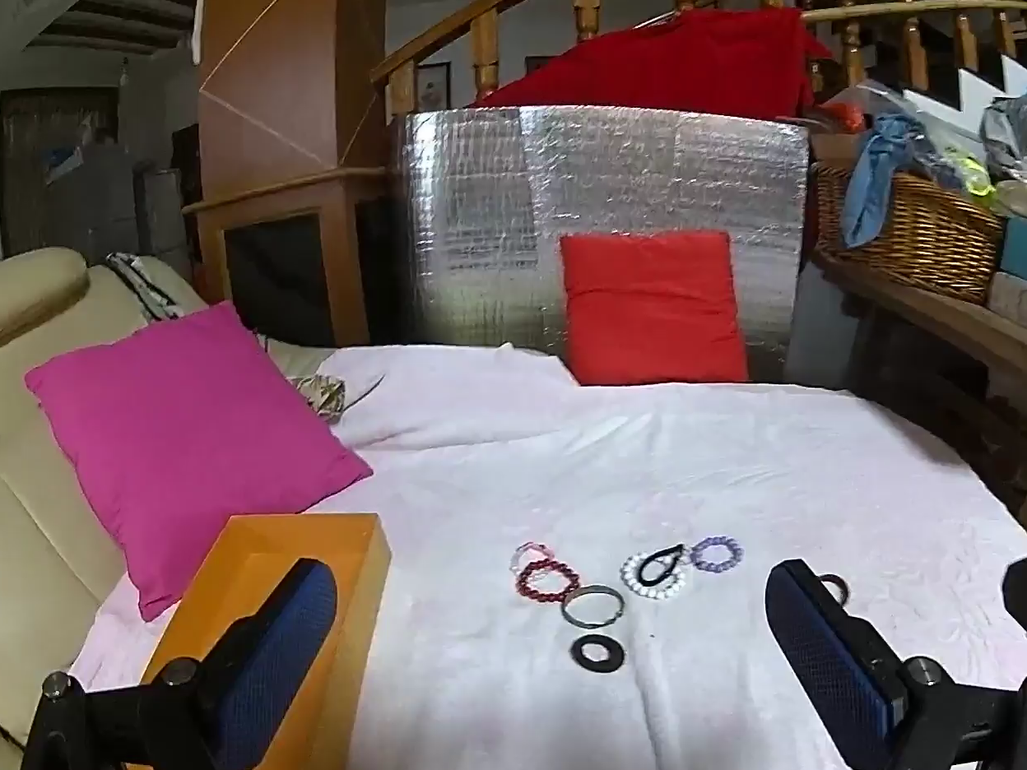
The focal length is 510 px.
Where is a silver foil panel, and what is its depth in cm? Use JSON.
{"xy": [597, 183], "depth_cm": 105.7}
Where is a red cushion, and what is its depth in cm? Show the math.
Location: (651, 305)
Endpoints: (565, 311), (736, 306)
Apparent size = √((736 - 565)² + (311 - 306)²) = 171 px
Actual size ≈ 38.7 cm
Depth = focal length · actual size / apparent size = 510 · 38.7 / 171 = 115.4 cm
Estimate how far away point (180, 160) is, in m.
3.174
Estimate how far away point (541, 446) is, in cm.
75.3
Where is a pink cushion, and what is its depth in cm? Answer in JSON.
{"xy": [194, 436], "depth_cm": 51.0}
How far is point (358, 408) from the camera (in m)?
0.785
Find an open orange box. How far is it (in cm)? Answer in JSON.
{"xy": [354, 635], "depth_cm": 38.9}
